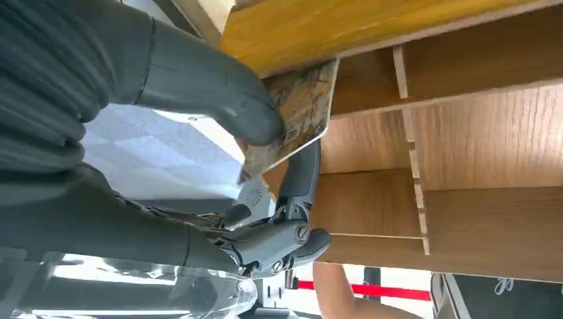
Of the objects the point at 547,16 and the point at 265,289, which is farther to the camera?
the point at 265,289

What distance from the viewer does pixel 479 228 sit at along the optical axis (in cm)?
20.5

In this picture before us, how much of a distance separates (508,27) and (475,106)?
5.6cm

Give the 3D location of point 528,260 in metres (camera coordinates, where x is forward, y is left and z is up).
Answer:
(0.185, -0.160, -0.064)

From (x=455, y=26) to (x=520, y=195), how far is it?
0.157m

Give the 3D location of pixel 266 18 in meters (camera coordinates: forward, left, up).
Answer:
(0.166, 0.009, 0.083)

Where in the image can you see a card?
(299, 113)

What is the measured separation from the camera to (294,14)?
0.155 meters

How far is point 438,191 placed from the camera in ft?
0.752

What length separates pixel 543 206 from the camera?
19.4cm

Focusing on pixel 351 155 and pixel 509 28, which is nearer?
pixel 509 28

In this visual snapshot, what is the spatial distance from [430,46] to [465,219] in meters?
0.136

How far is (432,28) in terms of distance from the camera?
0.379 feet

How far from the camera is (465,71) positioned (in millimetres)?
130

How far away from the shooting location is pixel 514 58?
0.122m

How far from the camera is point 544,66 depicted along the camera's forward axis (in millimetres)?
115

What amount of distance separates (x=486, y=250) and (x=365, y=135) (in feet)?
0.377

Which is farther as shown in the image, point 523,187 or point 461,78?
point 523,187
